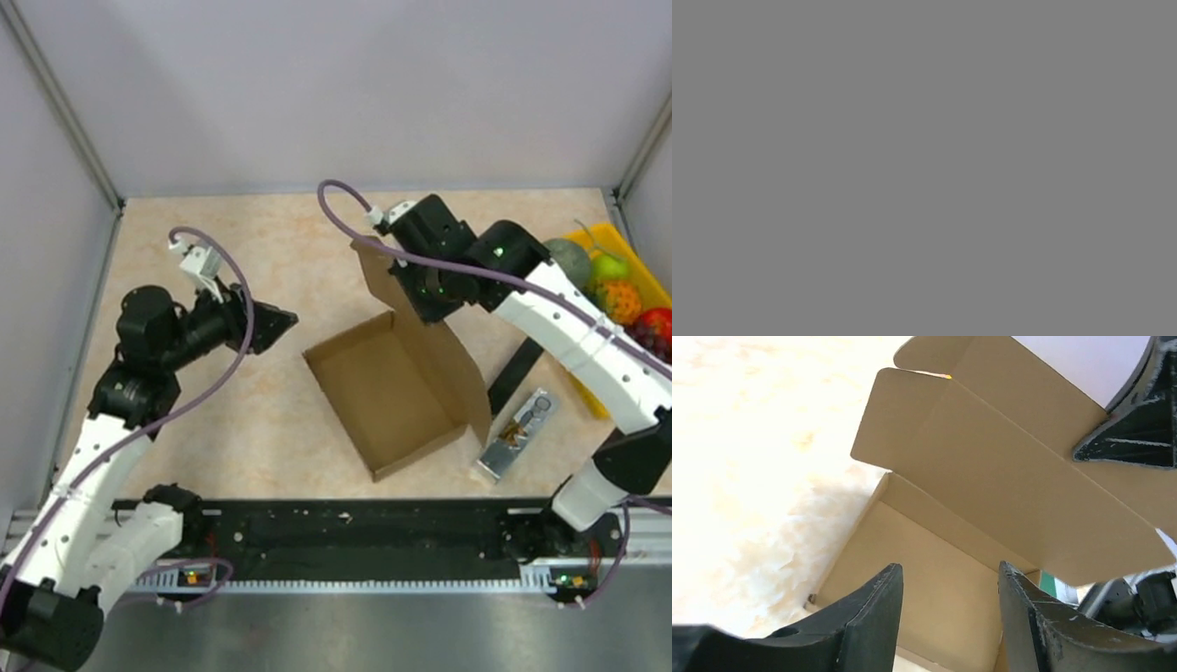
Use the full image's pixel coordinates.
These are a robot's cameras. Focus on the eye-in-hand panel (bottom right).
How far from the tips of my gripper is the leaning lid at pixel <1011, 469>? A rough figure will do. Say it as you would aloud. two hundred four millimetres
